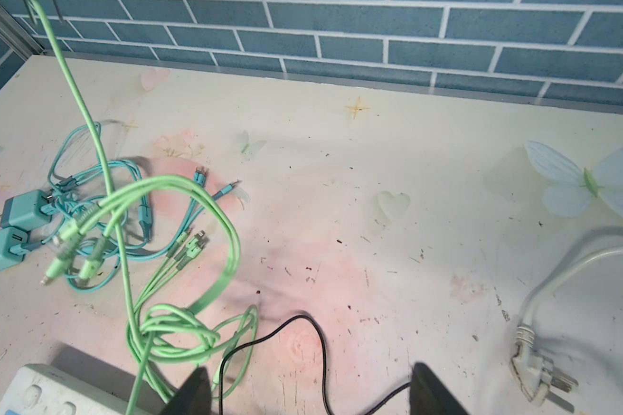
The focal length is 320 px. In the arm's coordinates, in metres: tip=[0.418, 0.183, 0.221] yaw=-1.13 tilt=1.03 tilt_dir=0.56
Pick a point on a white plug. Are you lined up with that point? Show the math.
White plug: at (533, 367)
Where the gripper would land if lowered straight down: (349, 399)
Offset right in the image: about 0.148 m
Offset up in the image: about 0.020 m
Image right, in the arm's axes = (cos(yaw), sin(yaw)) = (cos(-1.13), sin(-1.13)) = (0.427, -0.904)
Image up, in the arm's axes = (-sin(yaw), cos(yaw)) = (0.904, 0.427)
Move = offset right * image right + offset up * image up = 0.148 * (0.427, -0.904) + 0.020 * (0.904, 0.427) = (0.081, -0.125) m
Target = tip + move = (0.418, 0.183) + (0.081, -0.125) = (0.499, 0.058) m
Length of the move = sqrt(0.081^2 + (-0.125)^2) = 0.149 m
Lined up (within 0.02 m)? 0.149 >= 0.02, so no
